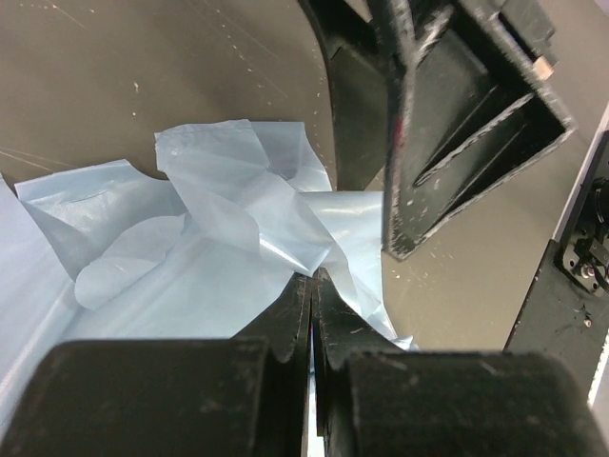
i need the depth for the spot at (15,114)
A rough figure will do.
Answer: The camera is 22 centimetres from the spot at (15,114).
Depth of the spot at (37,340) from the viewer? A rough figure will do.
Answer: Somewhere near 21 centimetres.
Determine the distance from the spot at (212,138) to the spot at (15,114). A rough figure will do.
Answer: About 11 centimetres.
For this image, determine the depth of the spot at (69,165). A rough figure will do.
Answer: Close to 23 centimetres.
